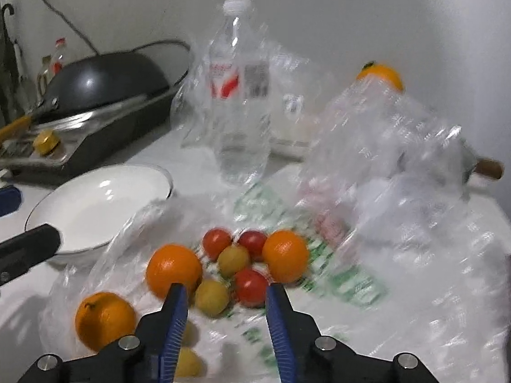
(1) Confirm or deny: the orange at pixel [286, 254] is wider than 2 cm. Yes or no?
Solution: yes
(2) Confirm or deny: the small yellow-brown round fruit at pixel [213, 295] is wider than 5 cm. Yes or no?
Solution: no
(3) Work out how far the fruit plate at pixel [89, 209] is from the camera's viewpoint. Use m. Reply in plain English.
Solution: Seen from the camera, the fruit plate at pixel [89, 209] lies at a depth of 0.313 m.
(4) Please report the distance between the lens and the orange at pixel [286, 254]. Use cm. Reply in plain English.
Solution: The z-distance from the camera to the orange at pixel [286, 254] is 19.6 cm.
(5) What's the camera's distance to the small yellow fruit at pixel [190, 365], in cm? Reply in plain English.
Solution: Relative to the camera, the small yellow fruit at pixel [190, 365] sits at a depth of 14.5 cm.
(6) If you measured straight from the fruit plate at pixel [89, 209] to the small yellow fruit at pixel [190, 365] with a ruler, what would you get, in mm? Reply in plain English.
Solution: From the fruit plate at pixel [89, 209] to the small yellow fruit at pixel [190, 365] it is 242 mm.
